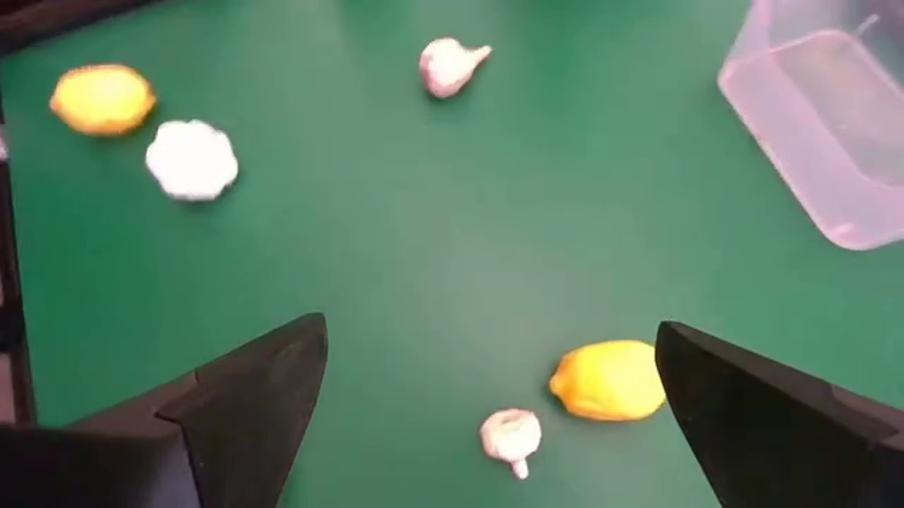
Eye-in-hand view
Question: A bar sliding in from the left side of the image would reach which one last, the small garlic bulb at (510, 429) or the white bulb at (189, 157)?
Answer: the small garlic bulb

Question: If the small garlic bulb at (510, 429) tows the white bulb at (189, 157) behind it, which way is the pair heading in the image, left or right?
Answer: right

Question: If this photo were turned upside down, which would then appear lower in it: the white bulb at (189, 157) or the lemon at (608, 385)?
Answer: the white bulb

